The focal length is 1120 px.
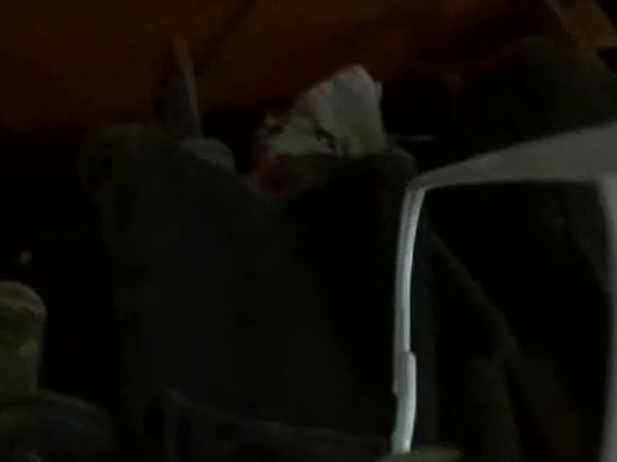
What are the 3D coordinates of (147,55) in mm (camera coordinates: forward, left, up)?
(1497, 212, 229)

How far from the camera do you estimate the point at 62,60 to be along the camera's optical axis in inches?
58.54

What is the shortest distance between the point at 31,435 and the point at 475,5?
1.12 metres

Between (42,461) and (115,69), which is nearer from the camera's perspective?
(42,461)

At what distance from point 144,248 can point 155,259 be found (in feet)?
0.03

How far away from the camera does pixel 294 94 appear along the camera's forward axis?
1.55m

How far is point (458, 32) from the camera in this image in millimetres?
1516

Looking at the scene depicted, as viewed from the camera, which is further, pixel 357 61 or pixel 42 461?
pixel 357 61

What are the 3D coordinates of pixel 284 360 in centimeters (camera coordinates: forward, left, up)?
(61.0, 1.4, -7.1)

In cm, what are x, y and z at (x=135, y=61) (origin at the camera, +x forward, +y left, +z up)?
(149.8, 22.8, 22.1)

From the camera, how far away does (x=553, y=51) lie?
0.93 meters

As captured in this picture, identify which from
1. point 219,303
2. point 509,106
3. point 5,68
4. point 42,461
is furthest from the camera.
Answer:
point 5,68

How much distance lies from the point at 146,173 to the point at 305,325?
0.14 meters

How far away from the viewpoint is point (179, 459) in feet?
1.67

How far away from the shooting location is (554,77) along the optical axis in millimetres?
890

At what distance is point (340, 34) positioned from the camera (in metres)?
1.50

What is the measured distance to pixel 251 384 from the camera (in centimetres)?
57.2

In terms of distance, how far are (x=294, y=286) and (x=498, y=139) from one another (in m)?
0.24

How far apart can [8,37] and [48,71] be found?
0.216ft

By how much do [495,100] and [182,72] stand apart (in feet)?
0.91

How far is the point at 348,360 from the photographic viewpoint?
64.5cm

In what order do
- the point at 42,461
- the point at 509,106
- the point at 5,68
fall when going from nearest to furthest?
the point at 42,461 < the point at 509,106 < the point at 5,68

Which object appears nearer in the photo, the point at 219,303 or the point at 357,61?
the point at 219,303
